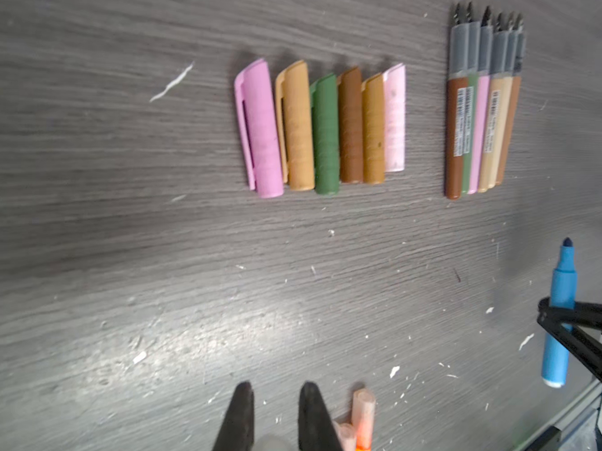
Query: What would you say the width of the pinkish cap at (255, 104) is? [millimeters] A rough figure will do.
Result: 17 mm
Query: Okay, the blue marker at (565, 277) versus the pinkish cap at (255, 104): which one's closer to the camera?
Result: the pinkish cap
